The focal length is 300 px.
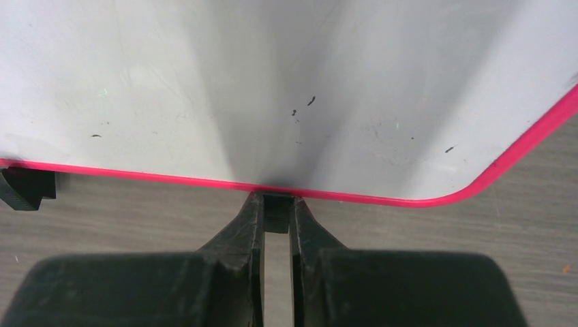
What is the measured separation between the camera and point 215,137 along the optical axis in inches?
4.75

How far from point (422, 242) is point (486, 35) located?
5.01 inches

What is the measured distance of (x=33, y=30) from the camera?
0.093m

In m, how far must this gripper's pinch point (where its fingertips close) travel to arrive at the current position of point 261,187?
0.014

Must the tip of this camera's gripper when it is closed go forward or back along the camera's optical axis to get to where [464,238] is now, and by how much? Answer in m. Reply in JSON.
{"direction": "forward", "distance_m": 0.025}

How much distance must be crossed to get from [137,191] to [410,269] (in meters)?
0.182

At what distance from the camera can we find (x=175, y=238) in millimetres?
185

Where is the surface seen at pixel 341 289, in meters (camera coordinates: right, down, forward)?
(0.007, 0.014, 0.034)

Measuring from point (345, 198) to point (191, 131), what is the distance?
7.7 centimetres

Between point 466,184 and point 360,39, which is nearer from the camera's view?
point 360,39

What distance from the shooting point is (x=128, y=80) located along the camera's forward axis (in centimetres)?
10.4

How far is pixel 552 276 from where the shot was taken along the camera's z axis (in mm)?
175

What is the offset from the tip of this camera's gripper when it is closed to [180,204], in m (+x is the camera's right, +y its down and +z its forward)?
(-0.062, 0.005, 0.032)

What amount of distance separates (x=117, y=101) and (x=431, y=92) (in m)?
0.114

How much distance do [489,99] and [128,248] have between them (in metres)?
0.206

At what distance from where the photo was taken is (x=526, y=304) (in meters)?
0.179

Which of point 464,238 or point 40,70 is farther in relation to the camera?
point 464,238

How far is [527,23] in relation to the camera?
0.079 metres

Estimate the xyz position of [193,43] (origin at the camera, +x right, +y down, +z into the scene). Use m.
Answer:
(-0.029, -0.039, 0.093)

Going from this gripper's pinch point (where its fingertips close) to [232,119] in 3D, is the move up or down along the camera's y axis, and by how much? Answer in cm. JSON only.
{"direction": "up", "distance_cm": 3.6}

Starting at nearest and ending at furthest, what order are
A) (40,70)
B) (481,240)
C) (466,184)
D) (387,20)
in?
(387,20), (40,70), (466,184), (481,240)

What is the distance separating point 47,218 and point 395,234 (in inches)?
8.67

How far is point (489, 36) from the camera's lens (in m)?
0.083

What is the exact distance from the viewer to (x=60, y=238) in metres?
0.190

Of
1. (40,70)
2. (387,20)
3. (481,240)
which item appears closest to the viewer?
(387,20)

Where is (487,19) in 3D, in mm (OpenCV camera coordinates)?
(56, -41, 80)

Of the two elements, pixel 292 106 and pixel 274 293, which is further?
pixel 274 293
